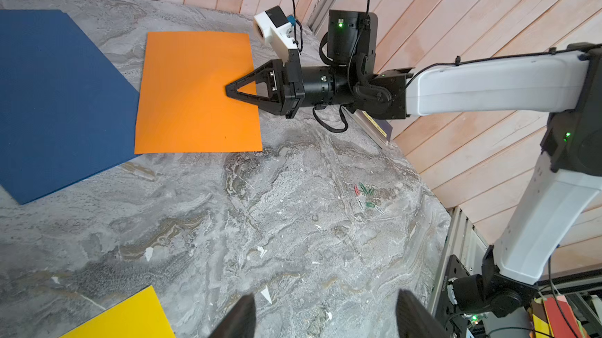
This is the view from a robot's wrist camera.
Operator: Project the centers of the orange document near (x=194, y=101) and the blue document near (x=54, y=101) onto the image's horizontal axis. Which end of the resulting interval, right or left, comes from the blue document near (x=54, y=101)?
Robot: left
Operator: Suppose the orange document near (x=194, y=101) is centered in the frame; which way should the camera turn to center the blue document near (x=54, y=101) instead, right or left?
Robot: left
